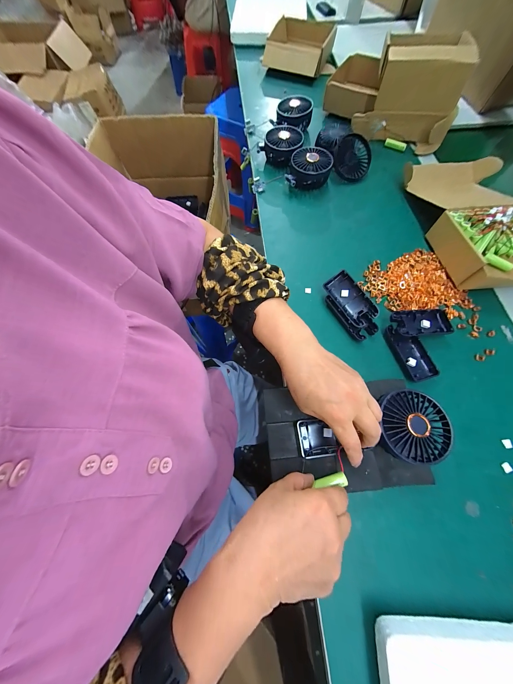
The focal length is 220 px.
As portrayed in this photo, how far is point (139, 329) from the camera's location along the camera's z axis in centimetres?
18.6

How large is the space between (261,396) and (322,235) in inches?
15.38

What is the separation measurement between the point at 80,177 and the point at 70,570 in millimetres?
255

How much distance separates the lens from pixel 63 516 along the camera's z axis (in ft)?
0.437

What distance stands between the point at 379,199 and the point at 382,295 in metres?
0.234

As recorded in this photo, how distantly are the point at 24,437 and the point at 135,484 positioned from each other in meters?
0.089

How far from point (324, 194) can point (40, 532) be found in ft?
1.992

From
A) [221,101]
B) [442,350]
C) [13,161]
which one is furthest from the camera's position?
[221,101]

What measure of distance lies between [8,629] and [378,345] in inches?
16.87

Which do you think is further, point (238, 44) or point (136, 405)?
point (238, 44)

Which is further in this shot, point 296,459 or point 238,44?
point 238,44

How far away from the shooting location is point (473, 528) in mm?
269

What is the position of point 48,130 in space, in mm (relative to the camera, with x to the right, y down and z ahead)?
(-129, -131, 134)

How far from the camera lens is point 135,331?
0.183 metres

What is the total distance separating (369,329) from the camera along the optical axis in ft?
1.174

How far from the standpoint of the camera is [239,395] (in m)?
0.511

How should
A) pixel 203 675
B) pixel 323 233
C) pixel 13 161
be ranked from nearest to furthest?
1. pixel 13 161
2. pixel 203 675
3. pixel 323 233

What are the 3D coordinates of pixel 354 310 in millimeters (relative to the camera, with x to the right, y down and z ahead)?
(164, -53, 360)

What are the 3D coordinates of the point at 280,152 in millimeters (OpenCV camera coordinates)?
(53, -425, 485)

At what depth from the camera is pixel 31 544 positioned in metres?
0.119

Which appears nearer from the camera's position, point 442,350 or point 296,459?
point 296,459

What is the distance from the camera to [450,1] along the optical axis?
0.556m

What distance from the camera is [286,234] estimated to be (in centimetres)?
44.8
